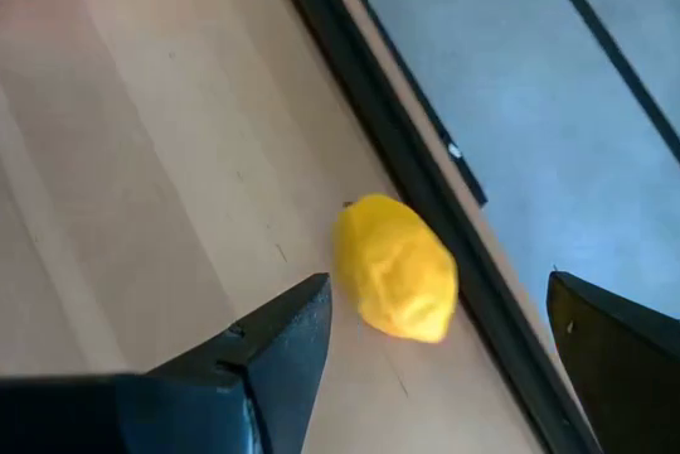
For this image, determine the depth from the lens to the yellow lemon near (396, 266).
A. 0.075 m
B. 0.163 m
B.
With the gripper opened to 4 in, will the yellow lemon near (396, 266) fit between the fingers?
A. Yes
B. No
A.
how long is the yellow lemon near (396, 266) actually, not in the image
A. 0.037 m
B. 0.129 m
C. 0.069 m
C.
